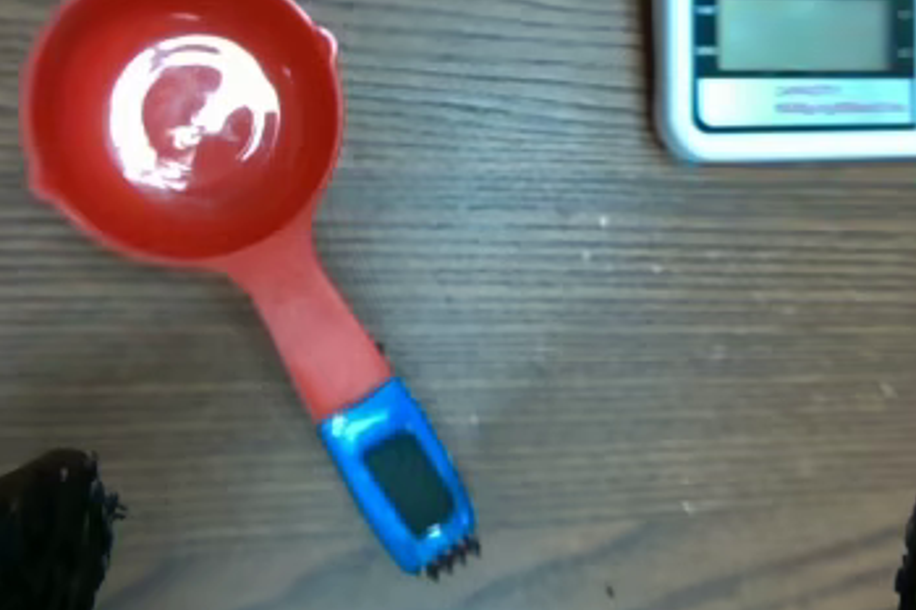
With x increasing rightward, is the step dx from the display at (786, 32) to the image centre positive? Answer in JSON.
Answer: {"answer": "no"}
Is the display closer to the image's right edge than to its left edge? Answer in JSON.
Answer: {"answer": "yes"}
